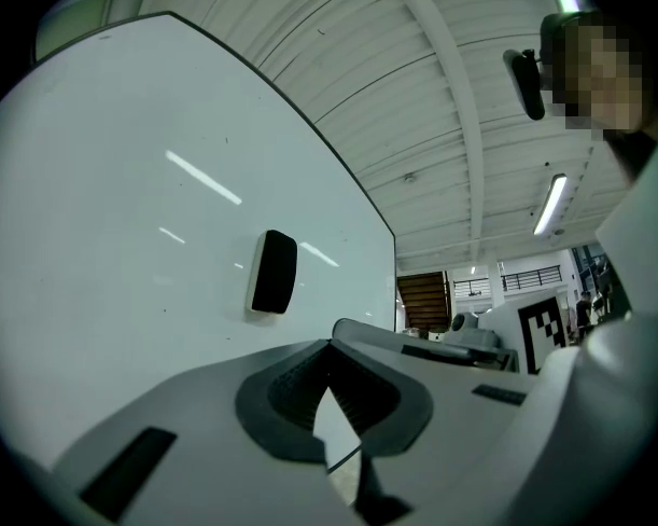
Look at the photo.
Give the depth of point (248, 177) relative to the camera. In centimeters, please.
approx. 21.8 centimeters
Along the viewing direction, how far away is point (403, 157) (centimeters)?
approx. 148.3 centimeters
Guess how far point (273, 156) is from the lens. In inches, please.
approx. 10.2 inches
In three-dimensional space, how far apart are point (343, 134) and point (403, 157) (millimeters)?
approx. 692 millimeters
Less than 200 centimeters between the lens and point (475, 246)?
no
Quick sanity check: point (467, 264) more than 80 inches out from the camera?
yes
